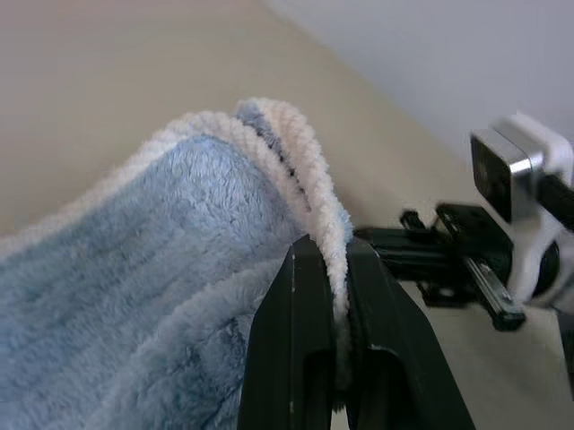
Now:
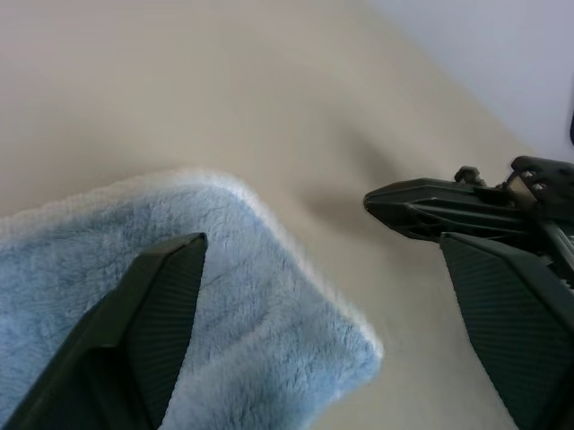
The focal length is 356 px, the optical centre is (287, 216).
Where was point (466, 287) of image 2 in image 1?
on the gripper
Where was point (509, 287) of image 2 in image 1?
on the gripper
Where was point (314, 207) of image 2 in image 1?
hidden
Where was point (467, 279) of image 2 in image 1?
on the gripper
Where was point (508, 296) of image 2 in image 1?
on the gripper
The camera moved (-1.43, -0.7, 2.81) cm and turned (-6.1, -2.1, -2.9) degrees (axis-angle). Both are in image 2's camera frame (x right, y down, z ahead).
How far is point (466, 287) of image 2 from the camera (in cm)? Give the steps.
Match in image 1: it moves with the camera, so can't triangulate
Depth: about 8.9 cm
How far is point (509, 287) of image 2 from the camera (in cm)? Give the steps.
Match in image 1: it moves with the camera, so can't triangulate
Depth: about 7.1 cm
